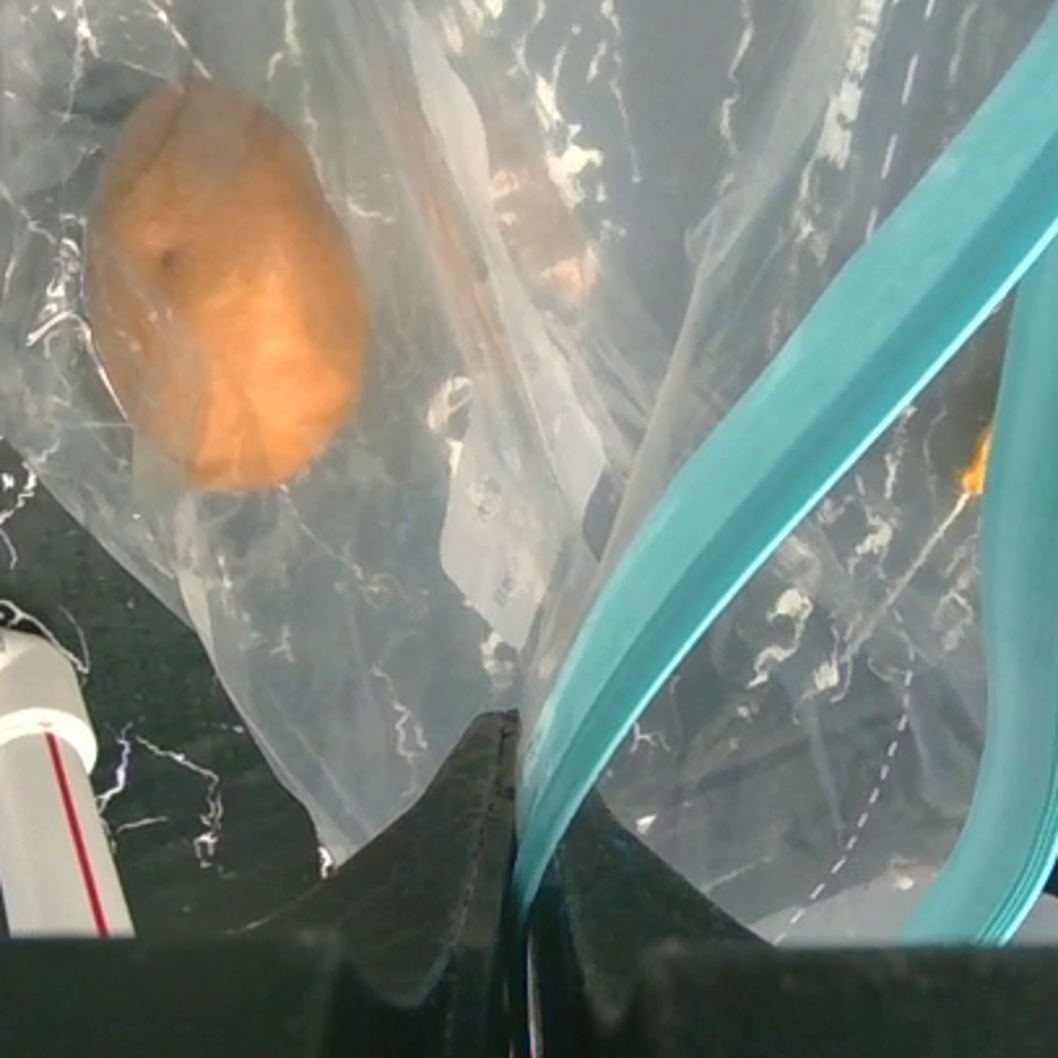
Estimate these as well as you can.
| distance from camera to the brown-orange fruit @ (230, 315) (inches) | 10.5 |
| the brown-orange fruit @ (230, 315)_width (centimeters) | 6.9 |
